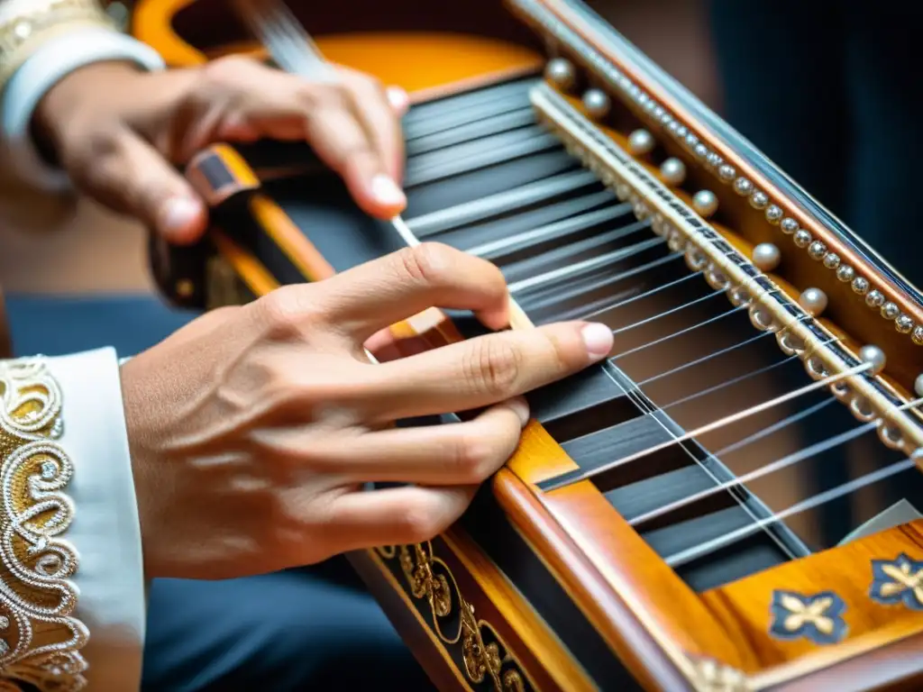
Input: Work out how far the metal string at pixel (723, 421) is from the camera's viewpoint. In cm, please. Just the number.
Output: 52.8
